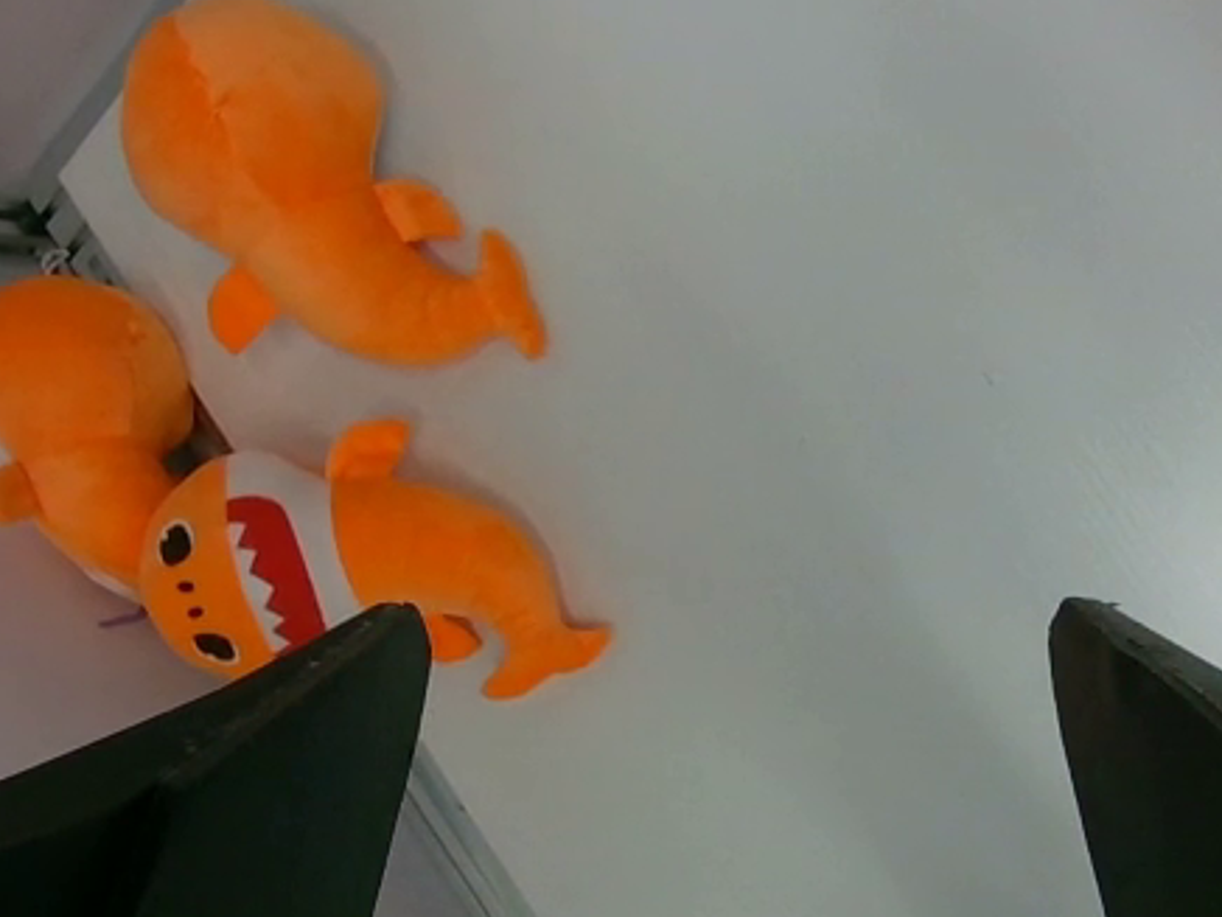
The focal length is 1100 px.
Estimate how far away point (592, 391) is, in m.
0.525
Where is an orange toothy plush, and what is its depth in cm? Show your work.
Position in the image: (74, 396)
Edge pixels: (29, 516), (110, 286)
Size in the image = √((110 − 29)² + (516 − 286)²) = 244 px
Actual size ≈ 12.7 cm
Distance from the camera = focal length × actual size ÷ size in the image = 1100 × 12.7 ÷ 244 = 57.3 cm
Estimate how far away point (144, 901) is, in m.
0.081
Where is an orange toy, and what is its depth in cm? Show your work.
Position in the image: (253, 102)
Edge pixels: (160, 23), (418, 362)
Size in the image = √((418 − 160)² + (362 − 23)²) = 426 px
Actual size ≈ 18.4 cm
Distance from the camera = focal length × actual size ÷ size in the image = 1100 × 18.4 ÷ 426 = 47.5 cm
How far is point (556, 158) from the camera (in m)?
0.519
